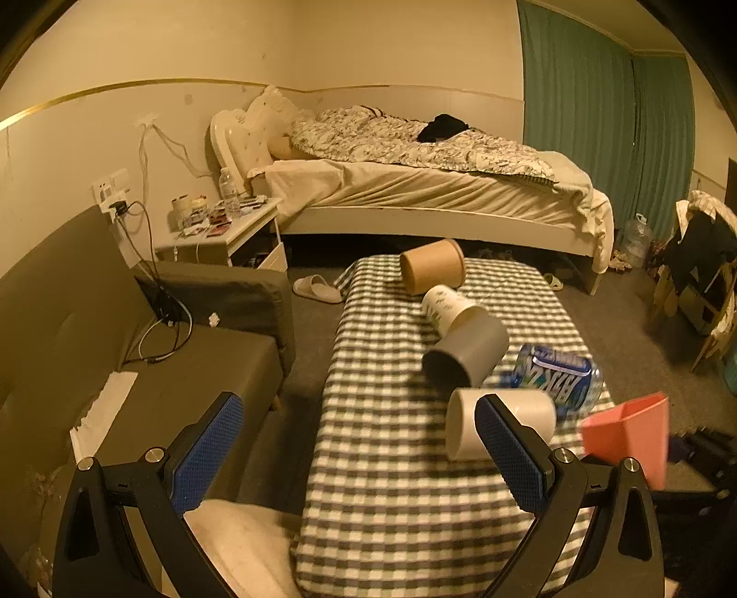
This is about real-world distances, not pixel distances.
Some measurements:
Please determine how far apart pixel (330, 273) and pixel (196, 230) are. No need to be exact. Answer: Just about 76 cm.
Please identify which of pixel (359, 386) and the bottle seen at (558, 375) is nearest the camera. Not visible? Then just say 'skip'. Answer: the bottle seen at (558, 375)
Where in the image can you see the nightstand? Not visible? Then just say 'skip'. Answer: (230, 232)
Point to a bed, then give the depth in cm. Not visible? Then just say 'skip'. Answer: (428, 184), 116 cm
